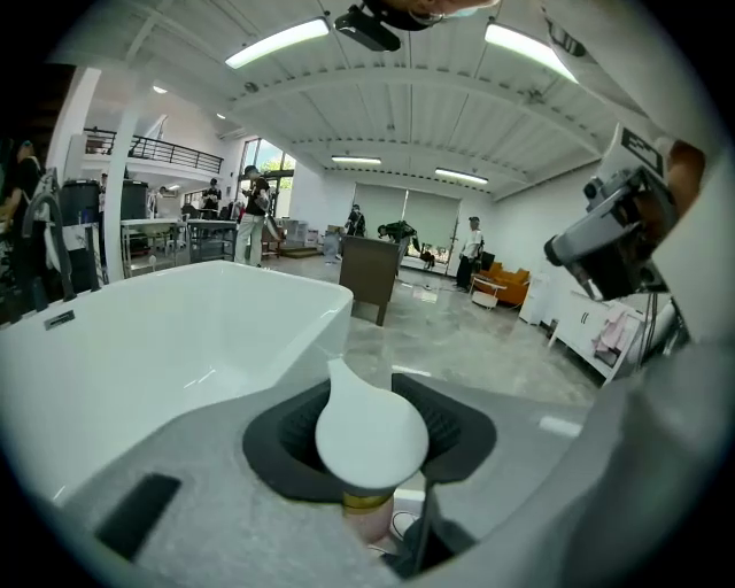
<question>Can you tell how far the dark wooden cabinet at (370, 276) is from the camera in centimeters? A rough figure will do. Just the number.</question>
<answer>149</answer>
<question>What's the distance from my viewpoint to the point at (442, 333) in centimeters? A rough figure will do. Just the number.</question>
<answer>165</answer>
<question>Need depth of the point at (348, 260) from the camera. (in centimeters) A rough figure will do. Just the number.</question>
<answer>149</answer>
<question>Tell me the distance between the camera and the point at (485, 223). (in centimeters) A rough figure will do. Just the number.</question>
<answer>474</answer>
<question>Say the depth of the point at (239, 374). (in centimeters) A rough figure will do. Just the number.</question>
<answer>64</answer>
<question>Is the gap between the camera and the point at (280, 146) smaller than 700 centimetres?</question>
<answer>Yes</answer>
